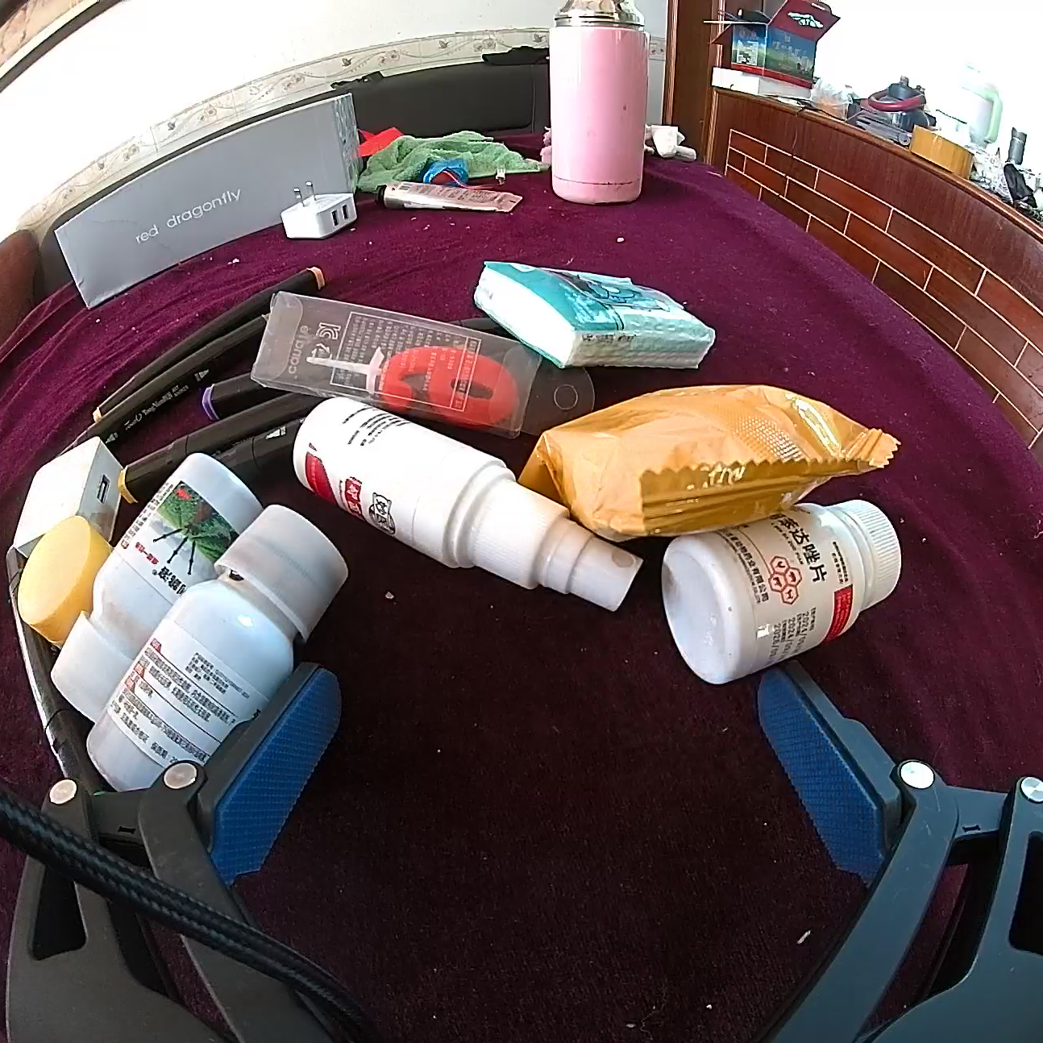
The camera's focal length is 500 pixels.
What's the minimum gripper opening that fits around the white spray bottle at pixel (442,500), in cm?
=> 2.8 cm
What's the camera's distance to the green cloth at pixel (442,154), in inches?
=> 14.2 in
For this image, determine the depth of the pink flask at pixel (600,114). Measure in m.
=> 0.243 m
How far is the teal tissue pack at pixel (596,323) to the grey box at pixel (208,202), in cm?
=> 37.9 cm
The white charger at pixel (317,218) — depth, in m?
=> 0.268 m
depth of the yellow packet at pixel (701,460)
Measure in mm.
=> 92 mm
